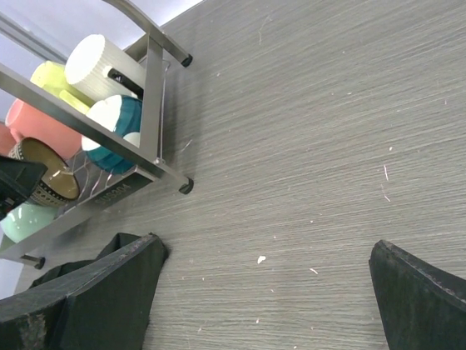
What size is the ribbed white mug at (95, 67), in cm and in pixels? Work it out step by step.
True size ≈ 11.6 cm
Opposite edges: (73, 50), (135, 97)
Apparent size = sqrt((135 - 73)^2 + (97 - 50)^2) = 78 px
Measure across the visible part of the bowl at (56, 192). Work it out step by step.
True size ≈ 11.3 cm
Opposite edges: (27, 137), (61, 205)
Apparent size = sqrt((61 - 27)^2 + (205 - 137)^2) = 76 px
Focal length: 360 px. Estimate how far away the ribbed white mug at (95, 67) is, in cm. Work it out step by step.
Depth = focal length * true size / apparent size = 360 * 11.6 / 78 = 53.5 cm
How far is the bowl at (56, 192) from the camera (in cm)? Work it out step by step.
Depth = focal length * true size / apparent size = 360 * 11.3 / 76 = 53.5 cm
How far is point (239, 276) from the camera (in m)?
0.388
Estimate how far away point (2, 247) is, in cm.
60.8
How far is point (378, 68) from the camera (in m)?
0.385
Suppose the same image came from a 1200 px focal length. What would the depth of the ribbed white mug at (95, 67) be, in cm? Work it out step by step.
Depth = focal length * true size / apparent size = 1200 * 11.6 / 78 = 178.5 cm
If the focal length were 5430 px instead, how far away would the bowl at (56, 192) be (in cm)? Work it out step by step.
Depth = focal length * true size / apparent size = 5430 * 11.3 / 76 = 807.4 cm
